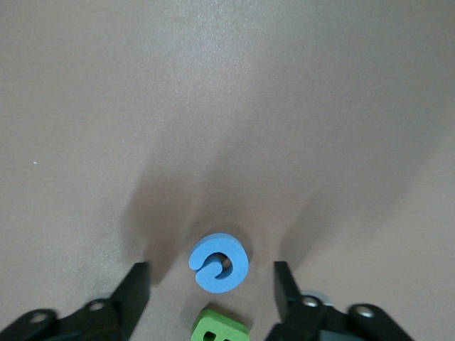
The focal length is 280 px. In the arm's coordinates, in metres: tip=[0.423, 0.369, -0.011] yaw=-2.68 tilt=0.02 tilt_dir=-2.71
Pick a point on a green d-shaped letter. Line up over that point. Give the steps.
Green d-shaped letter: pixel (212, 326)
Spot straight below the gripper: (210, 271)
Offset right in the image ≈ 0.001 m
Offset up in the image ≈ -0.026 m
Image right, in the arm's axes = (cos(yaw), sin(yaw)) = (cos(-2.68), sin(-2.68)) = (-0.895, -0.445)
Image up, in the arm's axes = (-sin(yaw), cos(yaw)) = (0.445, -0.895)
Move = offset right * image right + offset up * image up = 0.001 * (-0.895, -0.445) + (-0.026) * (0.445, -0.895) = (-0.012, 0.023) m
Goal = tip + move = (0.423, 0.369) + (-0.012, 0.023) = (0.411, 0.392) m
Length of the move = sqrt((-0.012)^2 + 0.023^2) = 0.026 m
Lined up before the move (within 0.02 m)? 0.026 >= 0.02, so no
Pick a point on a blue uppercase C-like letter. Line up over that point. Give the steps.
Blue uppercase C-like letter: pixel (217, 280)
Spot straight below the gripper: (210, 271)
Offset right in the image ≈ 0.004 m
Offset up in the image ≈ 0.000 m
Image right, in the arm's axes = (cos(yaw), sin(yaw)) = (cos(-2.68), sin(-2.68)) = (-0.895, -0.445)
Image up, in the arm's axes = (-sin(yaw), cos(yaw)) = (0.445, -0.895)
Move = offset right * image right + offset up * image up = 0.004 * (-0.895, -0.445) + 0.000 * (0.445, -0.895) = (-0.004, -0.002) m
Goal = tip + move = (0.423, 0.369) + (-0.004, -0.002) = (0.419, 0.367) m
Length of the move = sqrt((-0.004)^2 + (-0.002)^2) = 0.004 m
Lined up before the move (within 0.02 m)? 0.004 < 0.02, so yes
